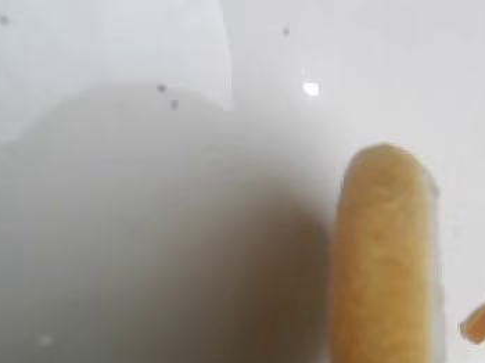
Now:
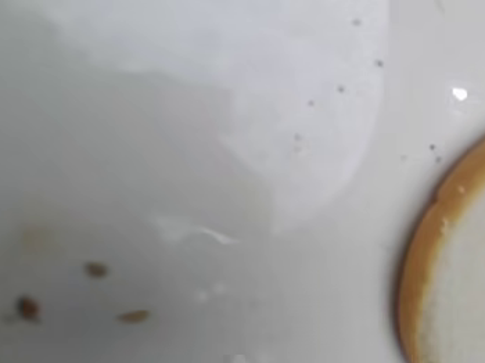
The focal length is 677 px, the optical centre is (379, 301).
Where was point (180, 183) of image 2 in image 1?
out of view
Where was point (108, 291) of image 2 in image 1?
out of view
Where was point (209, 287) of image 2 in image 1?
out of view
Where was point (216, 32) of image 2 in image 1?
out of view
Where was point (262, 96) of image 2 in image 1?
out of view
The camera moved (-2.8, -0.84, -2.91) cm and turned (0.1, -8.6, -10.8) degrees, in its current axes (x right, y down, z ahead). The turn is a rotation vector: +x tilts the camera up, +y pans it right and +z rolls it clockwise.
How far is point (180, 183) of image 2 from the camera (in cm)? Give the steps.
Same point in image 1: out of view, so can't triangulate
Depth ≈ 13.9 cm
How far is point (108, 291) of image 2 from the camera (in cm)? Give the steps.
Same point in image 1: out of view, so can't triangulate
Depth ≈ 14.3 cm
